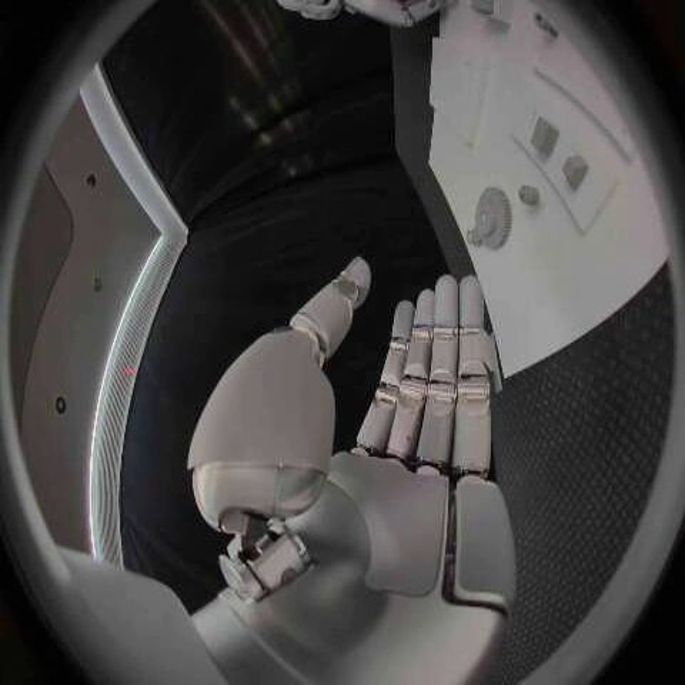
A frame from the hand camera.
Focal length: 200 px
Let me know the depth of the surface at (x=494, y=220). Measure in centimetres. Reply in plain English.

Relative to the camera, the surface at (x=494, y=220) sits at a depth of 16.7 centimetres.

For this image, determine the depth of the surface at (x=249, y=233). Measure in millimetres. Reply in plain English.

The range from the camera to the surface at (x=249, y=233) is 1059 millimetres.

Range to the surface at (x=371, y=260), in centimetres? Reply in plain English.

The surface at (x=371, y=260) has a depth from the camera of 72.7 centimetres.

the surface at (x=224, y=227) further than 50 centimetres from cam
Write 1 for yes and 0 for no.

1

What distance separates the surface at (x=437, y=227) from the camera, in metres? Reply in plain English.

In this image, the depth of the surface at (x=437, y=227) is roughly 0.349 metres.

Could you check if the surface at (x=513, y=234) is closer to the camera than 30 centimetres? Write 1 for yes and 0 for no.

1

